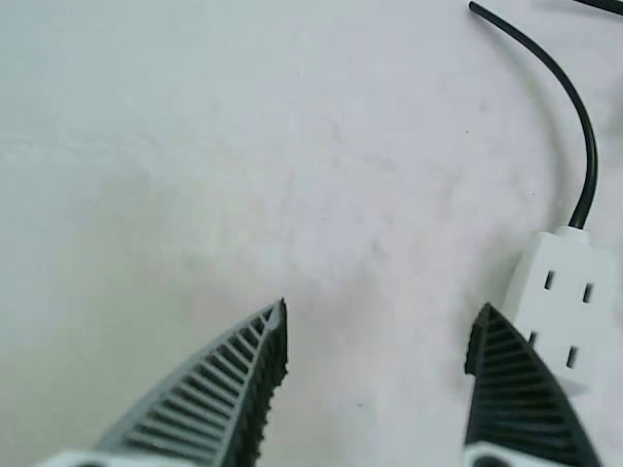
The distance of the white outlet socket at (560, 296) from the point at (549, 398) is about 6.3 centimetres.
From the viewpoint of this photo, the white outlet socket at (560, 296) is 14.6 centimetres away.
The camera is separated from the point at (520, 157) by 18.7 centimetres.
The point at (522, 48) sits 20.7 centimetres from the camera.
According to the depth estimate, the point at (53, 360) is 19.0 centimetres from the camera.
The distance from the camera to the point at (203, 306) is 18.7 centimetres.
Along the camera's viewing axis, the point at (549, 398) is 9.3 centimetres out.
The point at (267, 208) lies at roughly 19.9 centimetres from the camera.
